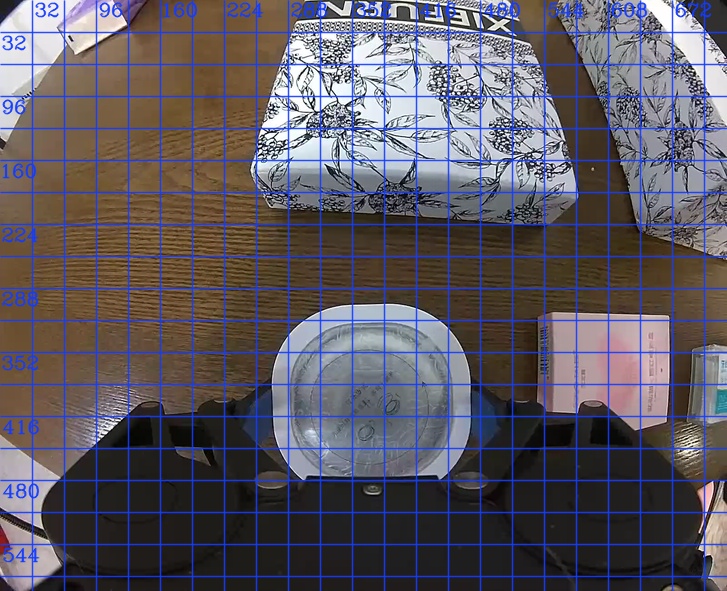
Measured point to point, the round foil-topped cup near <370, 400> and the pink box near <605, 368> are 11.7 centimetres apart.
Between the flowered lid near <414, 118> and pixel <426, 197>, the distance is 3.8 centimetres.
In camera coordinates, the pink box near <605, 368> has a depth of 13.9 centimetres.
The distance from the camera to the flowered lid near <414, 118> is 13.8 centimetres.
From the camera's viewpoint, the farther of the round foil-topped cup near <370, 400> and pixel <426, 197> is pixel <426, 197>.
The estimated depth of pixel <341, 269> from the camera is 16.3 centimetres.
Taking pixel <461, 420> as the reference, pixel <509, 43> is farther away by 3.2 centimetres.
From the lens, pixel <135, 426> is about 7.5 centimetres away.
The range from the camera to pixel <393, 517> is 5.1 centimetres.
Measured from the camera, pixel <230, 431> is 7.8 centimetres away.
